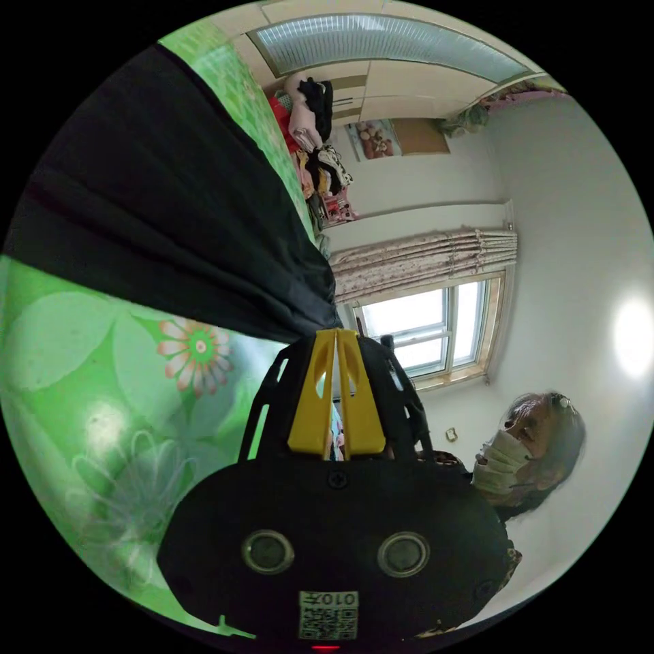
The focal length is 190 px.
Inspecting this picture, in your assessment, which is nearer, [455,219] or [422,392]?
[455,219]

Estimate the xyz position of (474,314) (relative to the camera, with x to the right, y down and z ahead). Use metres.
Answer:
(2.237, -0.290, 2.439)

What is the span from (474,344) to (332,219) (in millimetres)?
2972

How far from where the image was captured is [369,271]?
5.741ft

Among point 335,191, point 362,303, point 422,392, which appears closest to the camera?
point 335,191

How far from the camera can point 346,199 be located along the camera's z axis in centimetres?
163.1

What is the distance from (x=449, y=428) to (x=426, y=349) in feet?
4.24

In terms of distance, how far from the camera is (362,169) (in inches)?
58.09

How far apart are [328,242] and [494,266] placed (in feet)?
6.36

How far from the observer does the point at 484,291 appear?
216.3 cm

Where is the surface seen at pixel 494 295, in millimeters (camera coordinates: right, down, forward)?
(2316, -532, 2054)

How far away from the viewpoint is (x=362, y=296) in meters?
1.96

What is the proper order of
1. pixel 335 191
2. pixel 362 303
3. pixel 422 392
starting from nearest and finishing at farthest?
pixel 335 191
pixel 362 303
pixel 422 392

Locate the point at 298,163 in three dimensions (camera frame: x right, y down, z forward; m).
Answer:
(-0.227, -1.248, 1.059)

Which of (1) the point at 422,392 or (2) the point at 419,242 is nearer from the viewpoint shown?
(2) the point at 419,242

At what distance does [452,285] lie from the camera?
74.12 inches

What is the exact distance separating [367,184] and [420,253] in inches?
34.85

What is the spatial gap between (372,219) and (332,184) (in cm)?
55.8

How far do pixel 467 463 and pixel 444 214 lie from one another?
3.06m

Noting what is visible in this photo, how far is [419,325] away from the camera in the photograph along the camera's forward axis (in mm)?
2680

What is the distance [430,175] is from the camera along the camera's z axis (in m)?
1.40

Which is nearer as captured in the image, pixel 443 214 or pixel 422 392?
pixel 443 214

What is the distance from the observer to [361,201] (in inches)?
65.58
